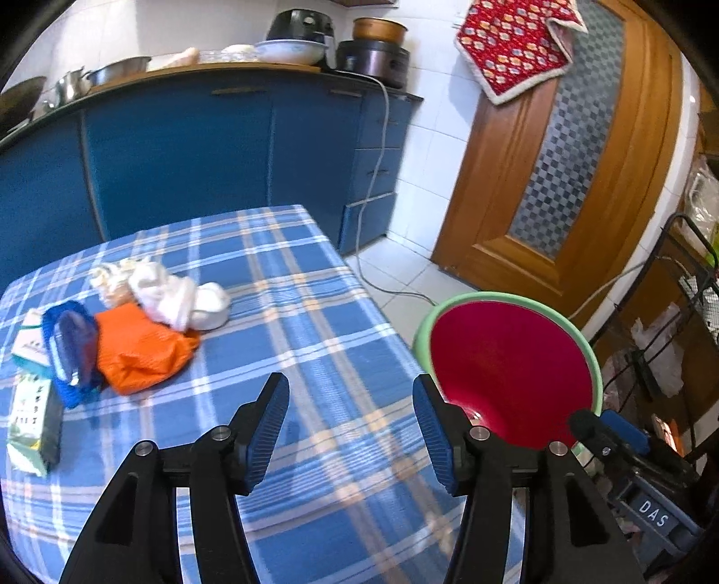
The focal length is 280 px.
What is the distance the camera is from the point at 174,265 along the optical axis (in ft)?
0.85

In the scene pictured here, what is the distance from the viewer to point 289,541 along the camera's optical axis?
0.355ft

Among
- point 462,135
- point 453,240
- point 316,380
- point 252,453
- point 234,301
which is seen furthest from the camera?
point 453,240

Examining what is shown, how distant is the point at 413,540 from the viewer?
115 mm

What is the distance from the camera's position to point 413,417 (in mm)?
178

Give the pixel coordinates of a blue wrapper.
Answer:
(70, 346)

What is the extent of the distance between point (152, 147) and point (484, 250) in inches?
49.59

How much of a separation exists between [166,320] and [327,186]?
862mm

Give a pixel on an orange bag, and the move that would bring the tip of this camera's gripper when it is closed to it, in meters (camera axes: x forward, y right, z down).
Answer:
[139, 351], offset (0.017, -0.146, -0.005)

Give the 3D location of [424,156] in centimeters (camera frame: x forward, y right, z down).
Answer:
(113.5, 33.6, -71.0)

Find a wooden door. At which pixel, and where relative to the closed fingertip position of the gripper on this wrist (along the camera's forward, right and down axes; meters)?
[562, 180], offset (0.652, 0.831, -0.540)

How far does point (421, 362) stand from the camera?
0.814 feet

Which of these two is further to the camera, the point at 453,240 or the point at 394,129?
the point at 453,240

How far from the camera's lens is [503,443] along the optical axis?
0.07 meters

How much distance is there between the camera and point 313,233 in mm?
338

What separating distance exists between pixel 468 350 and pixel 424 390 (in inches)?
13.01

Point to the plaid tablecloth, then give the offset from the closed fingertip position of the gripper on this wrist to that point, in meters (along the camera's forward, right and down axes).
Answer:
(288, 315), offset (0.102, -0.055, -0.028)

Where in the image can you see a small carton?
[32,422]

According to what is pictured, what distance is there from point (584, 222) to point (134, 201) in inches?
57.65

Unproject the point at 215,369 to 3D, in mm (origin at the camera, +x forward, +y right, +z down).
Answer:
(182, -102, 46)

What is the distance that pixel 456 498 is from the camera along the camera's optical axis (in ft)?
0.44

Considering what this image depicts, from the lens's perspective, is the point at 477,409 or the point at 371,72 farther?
the point at 371,72
